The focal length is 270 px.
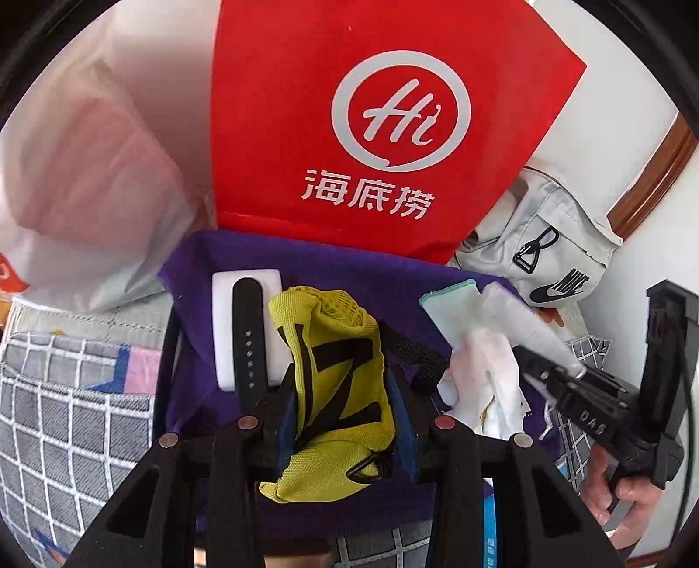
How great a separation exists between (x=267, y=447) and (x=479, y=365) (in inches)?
6.44

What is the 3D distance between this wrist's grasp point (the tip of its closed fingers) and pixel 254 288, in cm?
8.5

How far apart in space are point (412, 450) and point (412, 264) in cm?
18.8

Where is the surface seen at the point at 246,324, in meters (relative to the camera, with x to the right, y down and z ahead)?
(-0.061, 0.013, 0.159)

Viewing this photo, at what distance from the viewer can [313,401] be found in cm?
10.7

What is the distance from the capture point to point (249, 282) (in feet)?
0.56

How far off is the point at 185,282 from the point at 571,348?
51.1 centimetres

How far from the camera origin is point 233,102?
110 millimetres

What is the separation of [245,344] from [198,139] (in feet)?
0.55

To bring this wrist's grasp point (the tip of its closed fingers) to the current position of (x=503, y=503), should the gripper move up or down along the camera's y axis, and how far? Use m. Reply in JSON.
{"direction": "down", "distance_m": 0.024}

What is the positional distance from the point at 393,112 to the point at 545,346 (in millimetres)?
199

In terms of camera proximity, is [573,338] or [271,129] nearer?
[271,129]

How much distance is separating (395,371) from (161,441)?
9.5 cm

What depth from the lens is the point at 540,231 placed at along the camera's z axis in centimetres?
23.2

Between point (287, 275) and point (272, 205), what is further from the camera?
point (287, 275)

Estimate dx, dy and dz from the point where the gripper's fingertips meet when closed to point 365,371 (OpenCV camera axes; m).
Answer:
(0.010, -0.001, -0.001)

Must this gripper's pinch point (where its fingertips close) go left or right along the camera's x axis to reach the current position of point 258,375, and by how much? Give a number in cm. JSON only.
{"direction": "left", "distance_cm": 5.2}

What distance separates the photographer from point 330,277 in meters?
0.23

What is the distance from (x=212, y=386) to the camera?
162 mm

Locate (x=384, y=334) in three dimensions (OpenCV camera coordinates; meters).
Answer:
(0.020, 0.016, 0.139)

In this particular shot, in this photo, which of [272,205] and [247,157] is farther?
[272,205]

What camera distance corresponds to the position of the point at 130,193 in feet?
0.38

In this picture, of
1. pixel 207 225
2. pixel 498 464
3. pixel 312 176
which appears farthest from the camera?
pixel 207 225

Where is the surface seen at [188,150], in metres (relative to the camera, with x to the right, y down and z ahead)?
(-0.126, -0.123, 0.163)

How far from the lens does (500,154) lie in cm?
14.8

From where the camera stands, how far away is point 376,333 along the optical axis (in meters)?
0.14

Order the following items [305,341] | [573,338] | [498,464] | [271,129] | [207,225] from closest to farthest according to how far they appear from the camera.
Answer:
[498,464], [305,341], [271,129], [207,225], [573,338]
